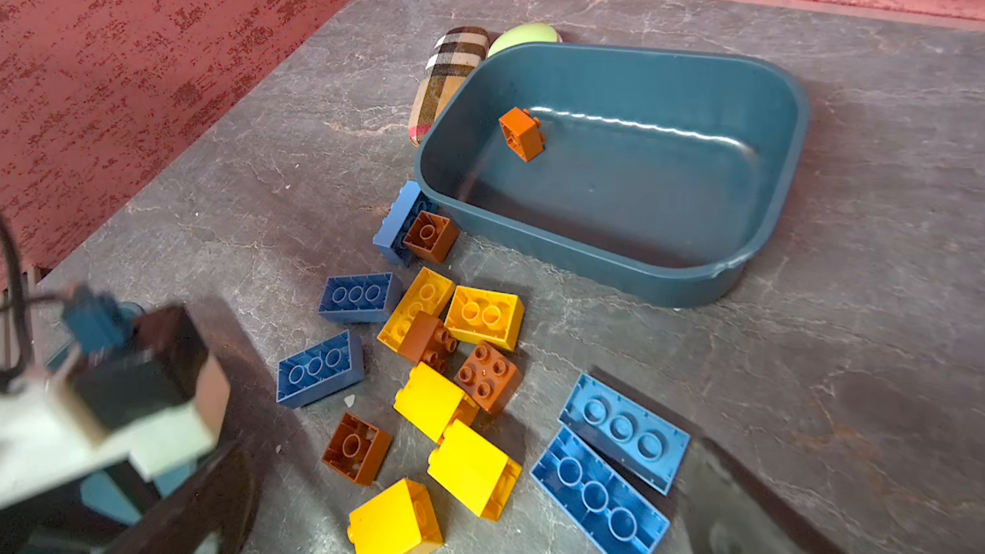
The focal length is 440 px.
Would a camera move just long enough to touch the blue brick at pixel <321, 369> be too short to touch the blue lego at pixel <609, 511>? Answer: no
Taking image rows numbered from the top, is the row of the blue lego at pixel <609, 511> minus the row of the blue brick at pixel <321, 369> negative or positive? Answer: positive
Sliding the yellow brick at pixel <396, 535> straight sideways in the image until it meets the blue lego at pixel <609, 511>, which direction would it travel: left or right? Answer: right
Moving straight from the camera at a steady speed, which of the blue lego at pixel <609, 511> or the blue brick at pixel <321, 369> would be reached sooner? Answer: the blue lego
Looking at a see-through print of this image from behind, is the blue lego at pixel <609, 511> to the right or left of the blue brick at pixel <321, 369>? Answer: left
Suppose the lens faces south horizontally: is the blue brick at pixel <321, 369> more to the east or west of the image centre? Answer: east
